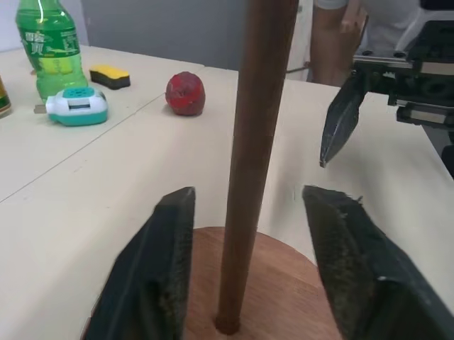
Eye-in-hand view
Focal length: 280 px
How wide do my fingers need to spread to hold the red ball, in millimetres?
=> Close to 53 millimetres.
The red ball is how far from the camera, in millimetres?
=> Around 370 millimetres.
